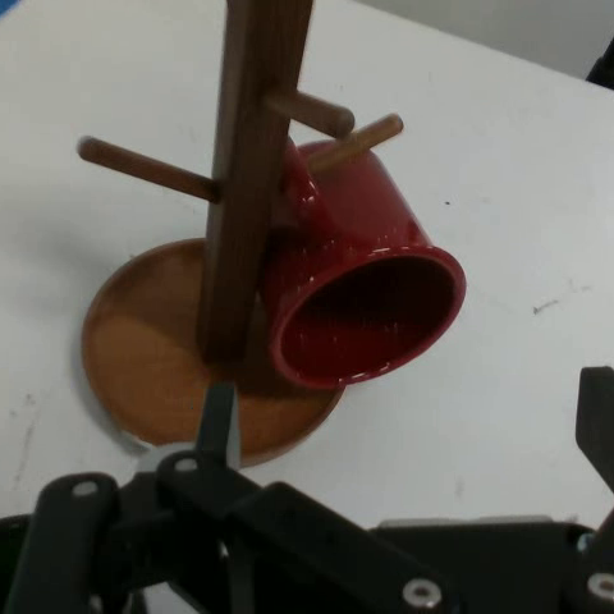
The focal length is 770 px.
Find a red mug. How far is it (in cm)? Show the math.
Pixel: (358, 288)
Opposite edges: (343, 385), (385, 171)
Size in pixels = sqrt((385 - 343)^2 + (385 - 171)^2) = 218 px
True size: about 10.9 cm
Depth = focal length * true size / size in pixels = 770 * 10.9 / 218 = 38.5 cm
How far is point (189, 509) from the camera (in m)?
0.13
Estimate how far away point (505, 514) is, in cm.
41.3
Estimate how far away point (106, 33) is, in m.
0.60
